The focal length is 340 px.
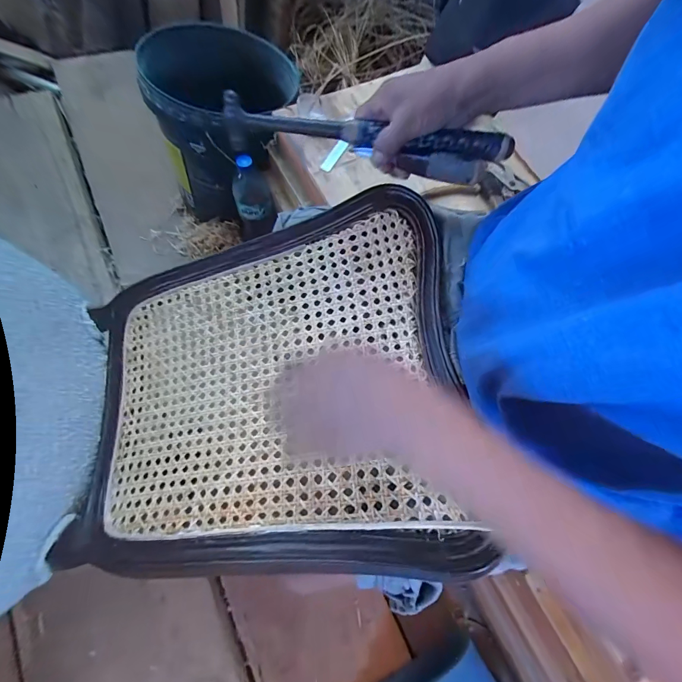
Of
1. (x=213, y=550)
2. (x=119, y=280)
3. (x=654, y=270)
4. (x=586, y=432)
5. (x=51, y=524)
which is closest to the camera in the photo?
(x=654, y=270)

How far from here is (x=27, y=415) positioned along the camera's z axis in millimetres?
387

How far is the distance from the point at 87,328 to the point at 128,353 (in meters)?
0.066

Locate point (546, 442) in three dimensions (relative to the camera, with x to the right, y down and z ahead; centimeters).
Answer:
(14.7, 7.2, 24.6)

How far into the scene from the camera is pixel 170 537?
36.3 cm

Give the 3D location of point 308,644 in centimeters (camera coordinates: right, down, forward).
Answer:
(-6.0, 54.8, 62.3)

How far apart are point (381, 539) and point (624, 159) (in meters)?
0.325

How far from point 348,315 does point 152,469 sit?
302 mm

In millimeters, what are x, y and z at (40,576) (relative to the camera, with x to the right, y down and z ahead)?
(-342, 268, 392)

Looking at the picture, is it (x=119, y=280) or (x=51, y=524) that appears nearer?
(x=51, y=524)

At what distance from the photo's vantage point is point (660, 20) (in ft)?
0.654

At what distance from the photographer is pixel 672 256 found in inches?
6.55

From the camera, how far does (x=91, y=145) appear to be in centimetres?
101.9

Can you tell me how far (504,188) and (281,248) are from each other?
1.400 ft

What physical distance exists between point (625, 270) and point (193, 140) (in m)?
0.735

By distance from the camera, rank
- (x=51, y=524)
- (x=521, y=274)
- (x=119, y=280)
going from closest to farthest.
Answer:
1. (x=521, y=274)
2. (x=51, y=524)
3. (x=119, y=280)

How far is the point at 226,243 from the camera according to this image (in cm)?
86.6

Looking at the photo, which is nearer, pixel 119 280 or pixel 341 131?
pixel 341 131

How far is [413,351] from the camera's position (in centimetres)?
38.5

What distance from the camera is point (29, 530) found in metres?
0.372

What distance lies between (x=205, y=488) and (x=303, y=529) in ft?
0.418

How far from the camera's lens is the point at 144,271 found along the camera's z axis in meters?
0.810

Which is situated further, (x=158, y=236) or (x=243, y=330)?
(x=158, y=236)
